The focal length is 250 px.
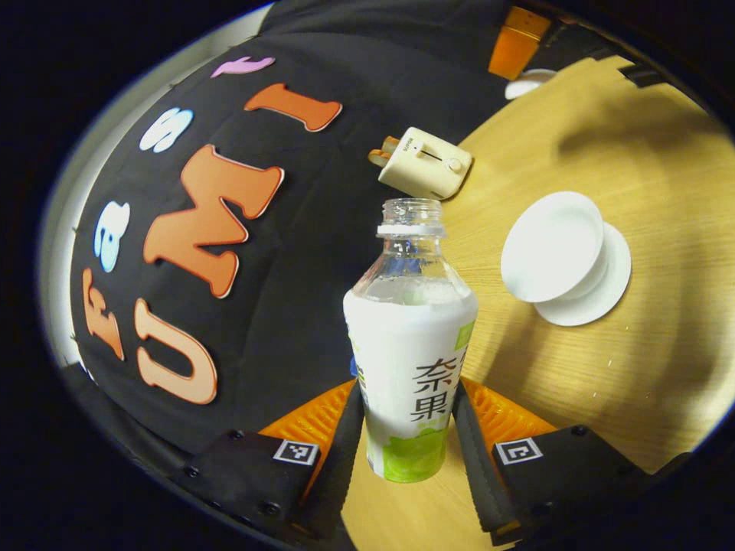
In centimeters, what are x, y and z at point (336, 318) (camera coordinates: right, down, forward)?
(-8.2, 12.6, 62.2)

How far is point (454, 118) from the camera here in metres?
0.502

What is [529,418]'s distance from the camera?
72 mm

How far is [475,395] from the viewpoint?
10.4 cm

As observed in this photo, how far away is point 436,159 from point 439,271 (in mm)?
429

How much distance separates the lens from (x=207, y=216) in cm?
54.5

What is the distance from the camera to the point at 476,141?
1.539ft

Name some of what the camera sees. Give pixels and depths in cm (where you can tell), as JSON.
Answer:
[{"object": "table", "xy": [605, 366], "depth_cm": 9.2}, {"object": "white cup", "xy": [555, 245]}]

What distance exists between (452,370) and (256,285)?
58.4cm

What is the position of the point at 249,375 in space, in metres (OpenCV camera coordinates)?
(-0.330, 0.299, 0.562)

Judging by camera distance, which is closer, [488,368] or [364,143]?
[488,368]

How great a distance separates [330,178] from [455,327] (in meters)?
0.619

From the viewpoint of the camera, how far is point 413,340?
0.085m

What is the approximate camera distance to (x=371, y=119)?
1.862 feet

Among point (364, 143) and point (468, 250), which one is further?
point (364, 143)

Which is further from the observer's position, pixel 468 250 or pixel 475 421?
pixel 468 250

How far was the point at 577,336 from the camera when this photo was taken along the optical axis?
0.127 m

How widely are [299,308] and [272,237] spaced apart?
0.215 meters
